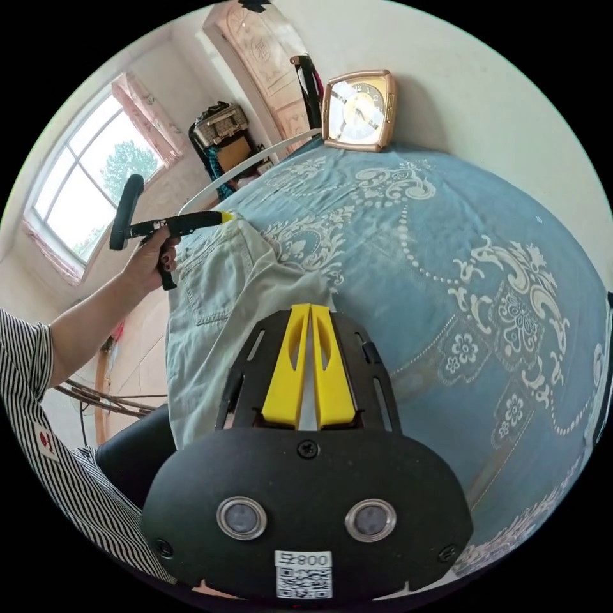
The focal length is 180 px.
Operator: Answer this for the image: the spot at pixel (278, 243) closer to the camera than the spot at pixel (198, 380)?
A) No B) Yes
Robot: A)
Operator: Would you say the spot at pixel (239, 289) or the spot at pixel (278, 182) is farther from the camera?
A) the spot at pixel (239, 289) B) the spot at pixel (278, 182)
Robot: B)
Operator: Estimate the true distance between the spot at pixel (198, 380) and the spot at pixel (455, 338).
A) 39 cm B) 66 cm C) 23 cm
Robot: A)
Operator: quick q: the spot at pixel (428, 200) under 50 cm from the cam?
A) Yes B) No
Robot: A)
Operator: How far does the camera sit from the spot at pixel (442, 423)?
A) 7 cm B) 15 cm
Robot: B)
Operator: What's the distance from my viewpoint to the spot at pixel (455, 338)?
A) 18 cm B) 9 cm
Robot: A)
